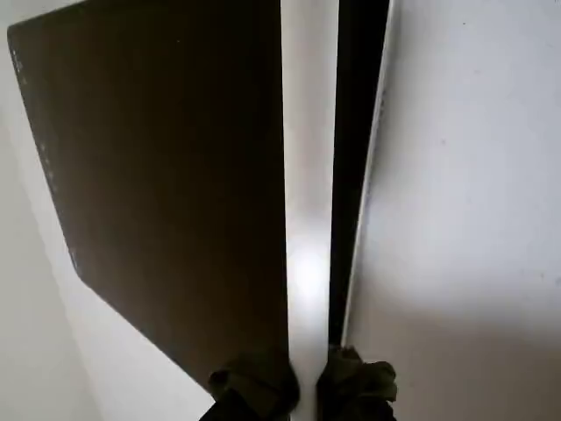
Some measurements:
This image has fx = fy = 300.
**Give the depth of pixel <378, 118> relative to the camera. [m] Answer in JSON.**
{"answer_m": 0.067}

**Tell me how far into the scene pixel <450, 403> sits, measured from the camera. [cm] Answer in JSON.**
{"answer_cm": 8.0}

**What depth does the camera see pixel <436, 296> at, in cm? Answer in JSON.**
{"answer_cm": 7.3}

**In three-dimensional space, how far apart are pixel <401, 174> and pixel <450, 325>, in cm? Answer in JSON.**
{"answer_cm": 3.9}

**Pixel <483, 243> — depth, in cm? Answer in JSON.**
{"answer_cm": 6.3}

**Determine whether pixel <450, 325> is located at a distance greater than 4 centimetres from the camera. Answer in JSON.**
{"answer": true}

